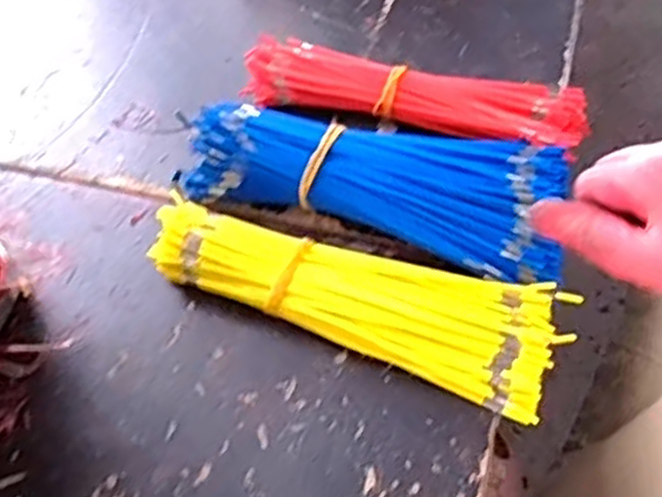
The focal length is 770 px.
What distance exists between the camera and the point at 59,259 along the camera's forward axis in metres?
0.502

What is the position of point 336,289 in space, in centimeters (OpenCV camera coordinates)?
(0.5, 2.2, 43.8)

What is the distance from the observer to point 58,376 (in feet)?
1.503

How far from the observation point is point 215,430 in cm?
42.7

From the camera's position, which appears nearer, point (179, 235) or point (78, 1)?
point (179, 235)

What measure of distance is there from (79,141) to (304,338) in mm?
233

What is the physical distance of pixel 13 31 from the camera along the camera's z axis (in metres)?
0.649

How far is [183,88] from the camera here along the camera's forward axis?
1.913ft

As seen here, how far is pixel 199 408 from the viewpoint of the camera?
0.437 meters

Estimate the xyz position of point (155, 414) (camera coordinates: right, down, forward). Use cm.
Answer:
(-9.3, 8.8, 43.8)

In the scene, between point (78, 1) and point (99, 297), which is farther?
point (78, 1)

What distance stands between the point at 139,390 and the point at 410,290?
0.160 m

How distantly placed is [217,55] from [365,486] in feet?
1.172

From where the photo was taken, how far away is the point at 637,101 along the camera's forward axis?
4.034 feet

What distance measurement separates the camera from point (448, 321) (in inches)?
16.52

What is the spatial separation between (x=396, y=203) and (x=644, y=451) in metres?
0.214

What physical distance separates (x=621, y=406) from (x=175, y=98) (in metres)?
0.389

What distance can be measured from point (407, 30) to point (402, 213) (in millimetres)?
204

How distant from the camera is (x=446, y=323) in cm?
41.9

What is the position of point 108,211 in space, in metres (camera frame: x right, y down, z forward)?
(-0.144, -0.026, 0.520)
